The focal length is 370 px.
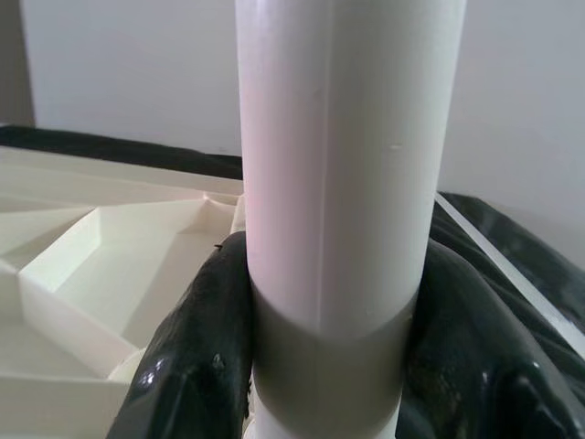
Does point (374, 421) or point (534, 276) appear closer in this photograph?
point (374, 421)

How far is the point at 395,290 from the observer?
63 mm

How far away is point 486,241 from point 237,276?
1.294 feet

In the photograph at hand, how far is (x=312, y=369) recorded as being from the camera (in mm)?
69

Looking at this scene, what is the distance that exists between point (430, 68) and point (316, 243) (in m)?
0.032

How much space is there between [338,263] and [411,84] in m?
0.029

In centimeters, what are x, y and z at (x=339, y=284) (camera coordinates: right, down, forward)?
(0.8, 1.2, 6.1)

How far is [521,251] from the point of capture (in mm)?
392

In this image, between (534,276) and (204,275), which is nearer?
(204,275)

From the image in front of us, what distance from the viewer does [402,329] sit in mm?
68

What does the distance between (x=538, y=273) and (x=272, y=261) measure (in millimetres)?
368

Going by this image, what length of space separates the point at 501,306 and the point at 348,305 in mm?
25

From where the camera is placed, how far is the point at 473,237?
0.400 metres

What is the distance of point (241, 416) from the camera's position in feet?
0.196

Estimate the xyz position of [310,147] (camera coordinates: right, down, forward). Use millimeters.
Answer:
(3, -10, 56)

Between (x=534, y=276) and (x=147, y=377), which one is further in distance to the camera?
(x=534, y=276)

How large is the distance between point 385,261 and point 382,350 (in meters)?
0.019

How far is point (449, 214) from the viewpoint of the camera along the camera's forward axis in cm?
45.3

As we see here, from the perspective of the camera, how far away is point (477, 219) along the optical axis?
1.520 feet

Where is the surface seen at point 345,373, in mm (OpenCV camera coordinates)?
(10, 29, 68)

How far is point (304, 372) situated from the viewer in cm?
6.9
